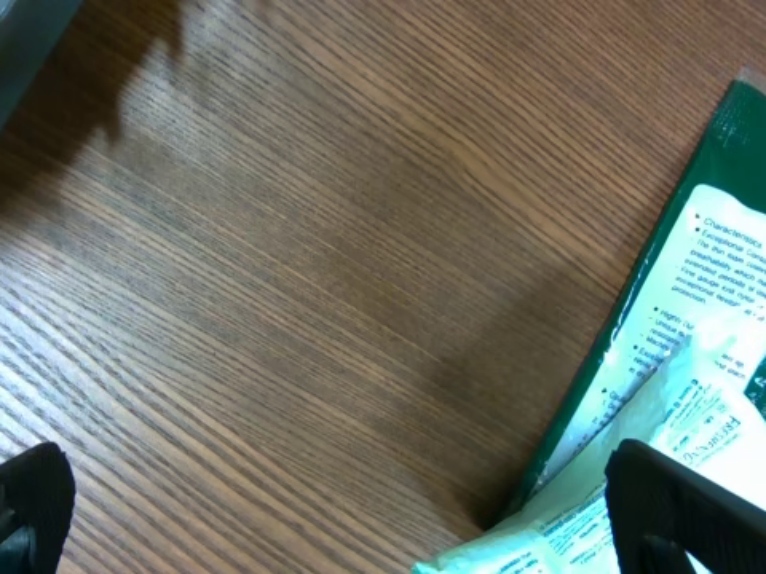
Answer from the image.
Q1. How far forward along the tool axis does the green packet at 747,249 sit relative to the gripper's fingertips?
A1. 94 millimetres

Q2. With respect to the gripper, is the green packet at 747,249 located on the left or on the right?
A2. Right

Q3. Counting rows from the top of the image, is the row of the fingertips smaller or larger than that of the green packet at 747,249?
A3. Larger

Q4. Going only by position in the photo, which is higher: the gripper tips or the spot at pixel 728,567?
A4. The gripper tips

